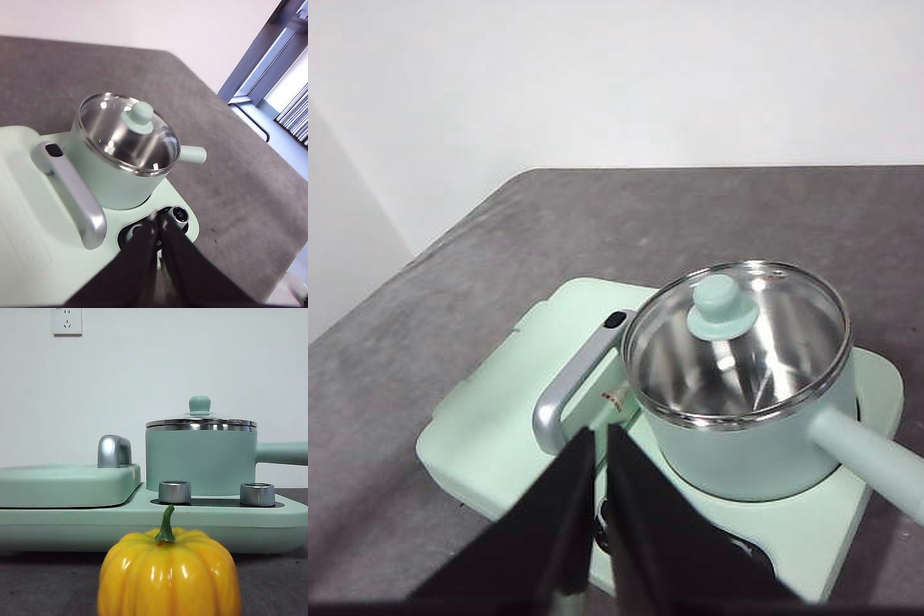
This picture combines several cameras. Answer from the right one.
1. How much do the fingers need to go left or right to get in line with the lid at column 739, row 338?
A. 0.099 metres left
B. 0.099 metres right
B
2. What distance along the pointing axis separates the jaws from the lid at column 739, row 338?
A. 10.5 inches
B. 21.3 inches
A
